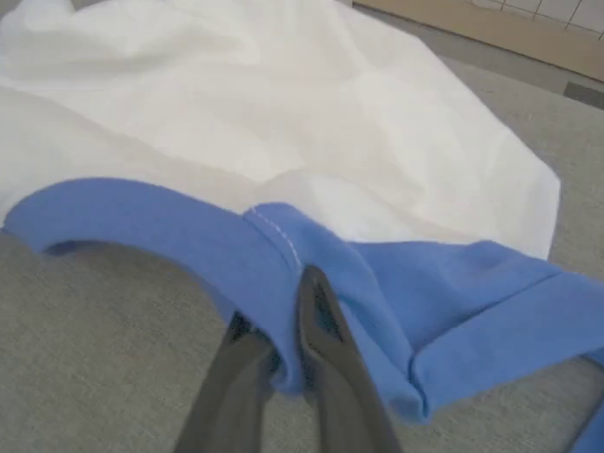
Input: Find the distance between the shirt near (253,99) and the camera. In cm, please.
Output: It's roughly 21.5 cm from the lens.
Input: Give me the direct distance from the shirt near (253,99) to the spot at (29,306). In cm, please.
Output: About 14.6 cm apart.
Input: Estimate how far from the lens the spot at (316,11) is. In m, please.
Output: Maybe 0.222 m.
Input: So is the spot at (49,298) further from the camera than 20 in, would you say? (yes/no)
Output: No
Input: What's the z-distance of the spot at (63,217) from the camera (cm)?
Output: 12.6 cm.
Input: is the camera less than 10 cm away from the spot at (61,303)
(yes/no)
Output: No
